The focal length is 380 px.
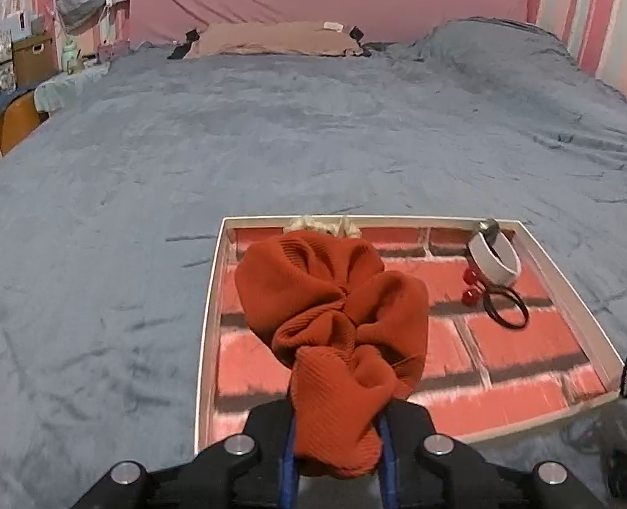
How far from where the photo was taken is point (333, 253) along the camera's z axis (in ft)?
0.407

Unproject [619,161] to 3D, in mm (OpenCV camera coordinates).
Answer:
(621, -203, 568)

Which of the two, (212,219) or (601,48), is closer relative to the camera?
(212,219)

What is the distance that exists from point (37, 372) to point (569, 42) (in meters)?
2.080

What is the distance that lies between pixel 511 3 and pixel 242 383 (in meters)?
2.147

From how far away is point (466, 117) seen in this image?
80.0 centimetres

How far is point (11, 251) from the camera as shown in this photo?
13.85 inches

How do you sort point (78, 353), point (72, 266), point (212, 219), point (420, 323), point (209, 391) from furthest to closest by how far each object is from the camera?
point (212, 219), point (72, 266), point (78, 353), point (209, 391), point (420, 323)

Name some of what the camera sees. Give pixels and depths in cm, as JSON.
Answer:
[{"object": "ribbed scrunchie", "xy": [336, 326], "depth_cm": 11.0}]

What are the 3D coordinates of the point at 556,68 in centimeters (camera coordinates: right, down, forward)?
(93.7, -75.4, 112.6)

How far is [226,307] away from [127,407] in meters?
0.119

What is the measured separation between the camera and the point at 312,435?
0.277 feet

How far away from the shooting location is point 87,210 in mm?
423

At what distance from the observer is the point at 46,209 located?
0.424 m

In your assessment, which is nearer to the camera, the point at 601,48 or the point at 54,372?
the point at 54,372

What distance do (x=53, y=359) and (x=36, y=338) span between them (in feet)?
0.118

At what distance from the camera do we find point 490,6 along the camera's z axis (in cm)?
146.3

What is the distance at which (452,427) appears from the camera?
231mm
